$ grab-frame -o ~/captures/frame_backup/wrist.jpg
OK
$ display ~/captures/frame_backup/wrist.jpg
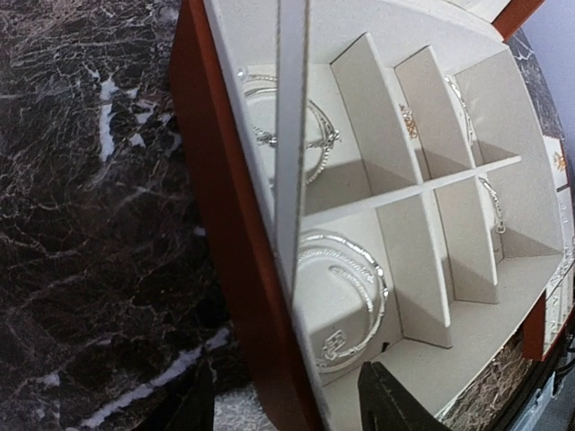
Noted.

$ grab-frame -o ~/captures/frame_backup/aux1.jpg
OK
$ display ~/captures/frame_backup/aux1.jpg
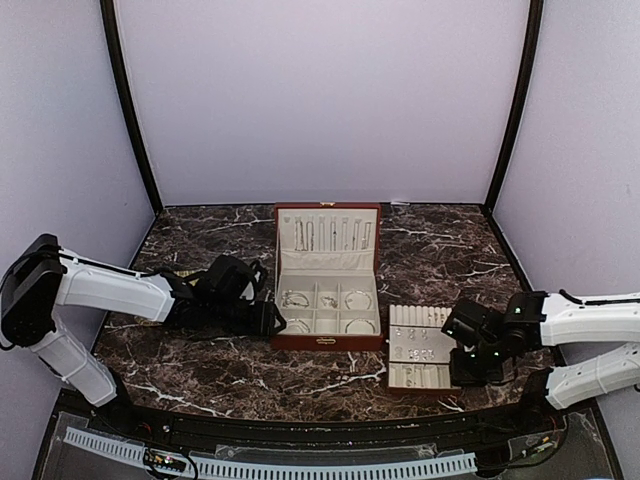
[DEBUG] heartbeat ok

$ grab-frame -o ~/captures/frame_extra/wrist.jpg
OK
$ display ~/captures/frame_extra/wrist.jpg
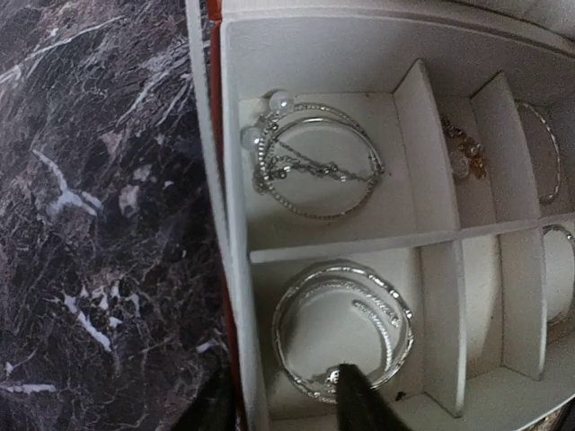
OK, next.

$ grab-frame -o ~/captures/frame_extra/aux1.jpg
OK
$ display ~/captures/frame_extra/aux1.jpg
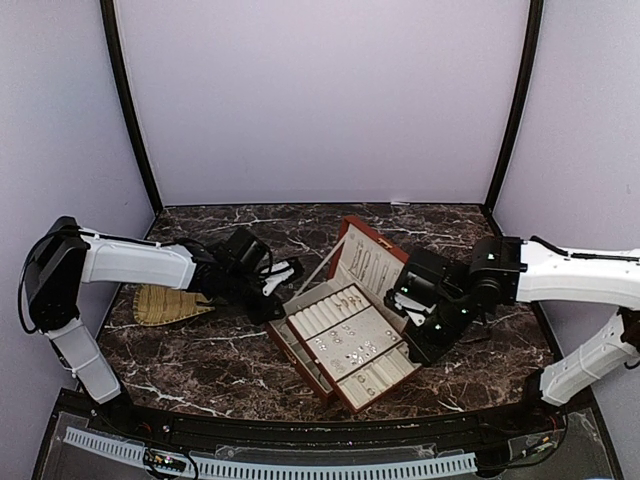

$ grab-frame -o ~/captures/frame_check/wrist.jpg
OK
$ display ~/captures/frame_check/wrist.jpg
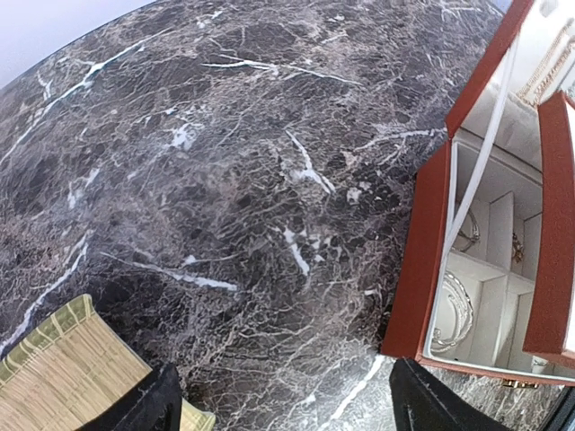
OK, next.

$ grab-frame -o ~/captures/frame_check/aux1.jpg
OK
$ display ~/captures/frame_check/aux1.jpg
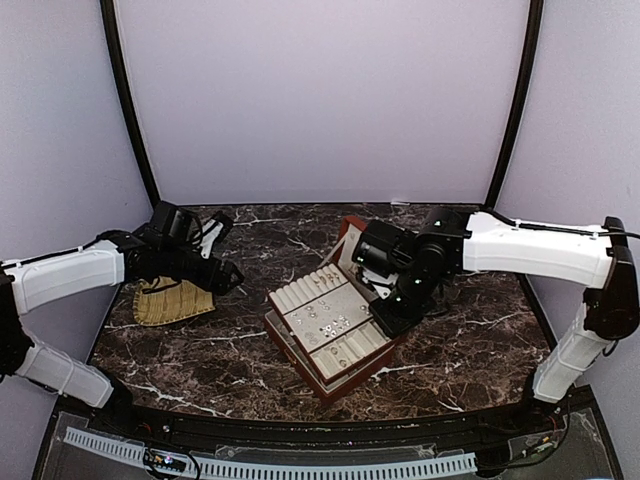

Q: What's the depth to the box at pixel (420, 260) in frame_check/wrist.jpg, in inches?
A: 8.1 in
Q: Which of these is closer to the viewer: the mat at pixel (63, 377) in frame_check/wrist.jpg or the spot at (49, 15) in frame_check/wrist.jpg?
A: the mat at pixel (63, 377) in frame_check/wrist.jpg
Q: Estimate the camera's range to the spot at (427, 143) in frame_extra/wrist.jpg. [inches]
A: 5.0 in
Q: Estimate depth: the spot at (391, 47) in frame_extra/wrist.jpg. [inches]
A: 4.5 in
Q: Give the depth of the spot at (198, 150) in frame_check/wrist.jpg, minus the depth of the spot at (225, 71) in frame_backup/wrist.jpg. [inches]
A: 7.3 in
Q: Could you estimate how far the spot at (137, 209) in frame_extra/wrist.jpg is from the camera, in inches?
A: 5.7 in
